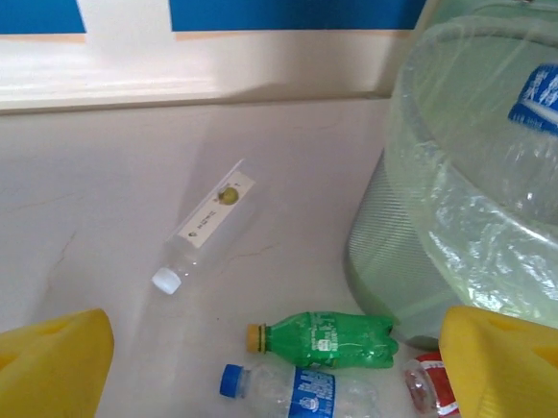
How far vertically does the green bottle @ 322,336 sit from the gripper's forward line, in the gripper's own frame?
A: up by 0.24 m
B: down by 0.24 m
B
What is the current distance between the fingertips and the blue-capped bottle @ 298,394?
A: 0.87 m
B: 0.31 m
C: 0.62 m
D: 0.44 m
B
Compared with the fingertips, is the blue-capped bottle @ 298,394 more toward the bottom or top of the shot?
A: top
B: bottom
B
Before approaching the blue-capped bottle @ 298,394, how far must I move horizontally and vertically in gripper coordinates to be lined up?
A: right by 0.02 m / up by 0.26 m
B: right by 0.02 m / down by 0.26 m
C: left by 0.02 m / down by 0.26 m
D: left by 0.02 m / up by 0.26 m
B
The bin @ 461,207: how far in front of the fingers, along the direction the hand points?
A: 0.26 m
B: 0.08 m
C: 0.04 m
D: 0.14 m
D
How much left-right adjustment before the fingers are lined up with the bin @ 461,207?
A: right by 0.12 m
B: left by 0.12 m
A
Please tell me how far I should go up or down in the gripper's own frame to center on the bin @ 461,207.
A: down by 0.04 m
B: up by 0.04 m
A
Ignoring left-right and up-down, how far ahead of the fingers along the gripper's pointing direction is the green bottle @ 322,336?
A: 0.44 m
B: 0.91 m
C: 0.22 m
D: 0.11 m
C
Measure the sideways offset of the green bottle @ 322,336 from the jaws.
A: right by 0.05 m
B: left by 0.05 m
A
